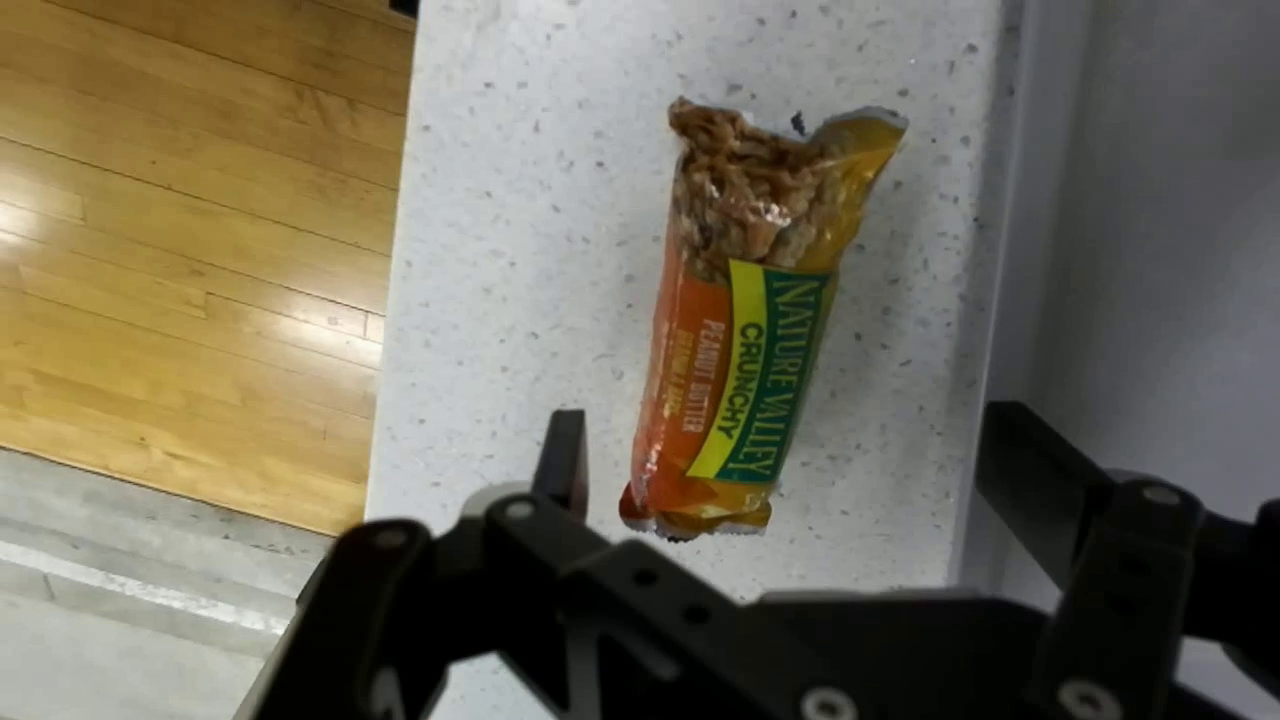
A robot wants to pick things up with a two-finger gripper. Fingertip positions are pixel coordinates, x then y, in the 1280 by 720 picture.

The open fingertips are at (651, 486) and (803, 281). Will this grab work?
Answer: No

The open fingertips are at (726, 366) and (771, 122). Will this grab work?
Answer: No

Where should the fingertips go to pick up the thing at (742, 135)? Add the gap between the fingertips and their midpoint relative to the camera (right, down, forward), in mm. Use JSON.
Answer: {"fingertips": [[613, 316], [852, 352]], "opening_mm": 64, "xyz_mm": [23, -5, 196]}

